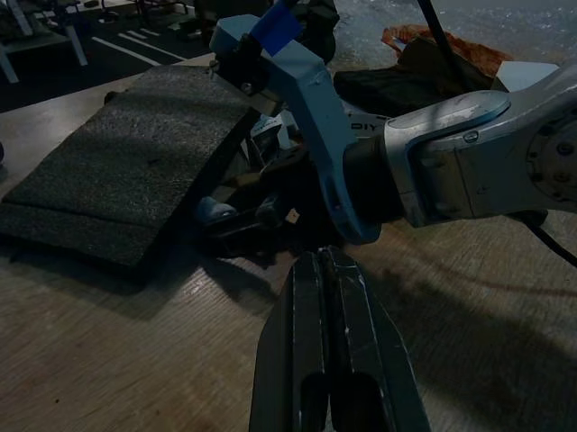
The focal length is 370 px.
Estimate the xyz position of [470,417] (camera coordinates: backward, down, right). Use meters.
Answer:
(-0.169, 0.093, 0.081)

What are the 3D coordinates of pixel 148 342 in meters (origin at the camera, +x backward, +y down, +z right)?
(-0.199, 0.069, -0.078)

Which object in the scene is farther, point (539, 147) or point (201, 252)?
point (201, 252)

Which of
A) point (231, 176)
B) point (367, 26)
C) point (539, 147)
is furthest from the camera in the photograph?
point (367, 26)

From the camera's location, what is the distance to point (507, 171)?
0.158 meters

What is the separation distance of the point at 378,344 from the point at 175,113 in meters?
0.299

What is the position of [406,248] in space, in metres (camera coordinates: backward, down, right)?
(-0.253, 0.024, 0.078)

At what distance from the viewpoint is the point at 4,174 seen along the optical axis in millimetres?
331

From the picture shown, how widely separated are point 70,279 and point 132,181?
0.249 ft

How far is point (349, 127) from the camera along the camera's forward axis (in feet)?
0.675

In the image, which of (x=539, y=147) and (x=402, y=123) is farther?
(x=402, y=123)

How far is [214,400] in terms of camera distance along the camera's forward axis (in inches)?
6.87

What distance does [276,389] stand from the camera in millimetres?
64

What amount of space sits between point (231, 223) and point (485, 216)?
0.147m

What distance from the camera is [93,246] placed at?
224 mm

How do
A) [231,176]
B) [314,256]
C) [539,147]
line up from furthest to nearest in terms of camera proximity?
[231,176] > [539,147] > [314,256]

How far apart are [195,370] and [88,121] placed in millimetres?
248

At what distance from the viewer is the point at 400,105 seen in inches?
14.05

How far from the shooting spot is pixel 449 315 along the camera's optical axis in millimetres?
212

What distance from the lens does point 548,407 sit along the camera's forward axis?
0.569 feet

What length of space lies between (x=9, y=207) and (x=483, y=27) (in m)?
0.527

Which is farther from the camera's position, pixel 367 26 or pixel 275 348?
pixel 367 26

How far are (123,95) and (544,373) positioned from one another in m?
0.387
